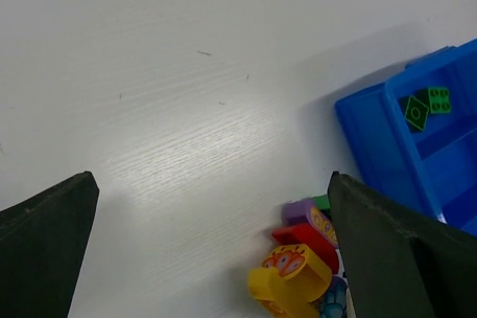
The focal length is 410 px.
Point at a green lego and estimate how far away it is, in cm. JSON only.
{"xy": [435, 96], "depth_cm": 47.7}
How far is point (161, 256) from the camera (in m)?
0.355
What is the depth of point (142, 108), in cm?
36.6
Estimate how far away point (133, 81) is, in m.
0.366
